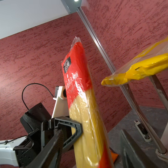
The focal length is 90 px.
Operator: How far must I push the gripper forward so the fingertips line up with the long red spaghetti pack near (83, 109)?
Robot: 6.0 centimetres
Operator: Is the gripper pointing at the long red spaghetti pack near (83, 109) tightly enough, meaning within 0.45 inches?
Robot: no
